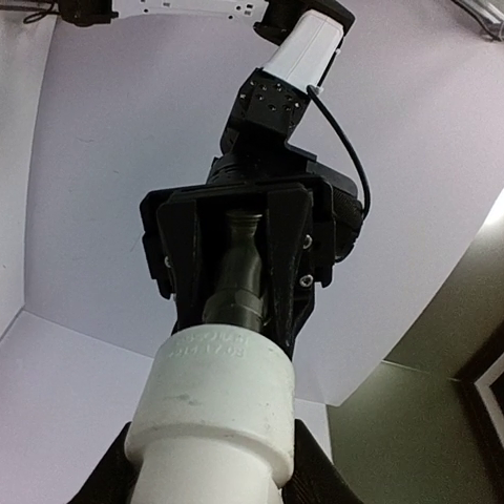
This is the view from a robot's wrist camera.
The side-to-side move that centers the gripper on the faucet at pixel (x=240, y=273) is 7 millimetres to the right.
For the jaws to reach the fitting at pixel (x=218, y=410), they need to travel 2 millimetres to the left, 28 millimetres up and 14 millimetres back.
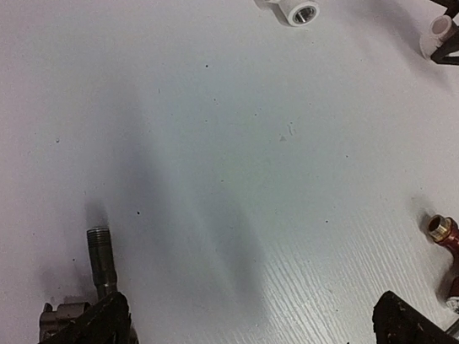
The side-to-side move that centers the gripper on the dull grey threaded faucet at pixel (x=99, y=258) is 116 millimetres to the left.
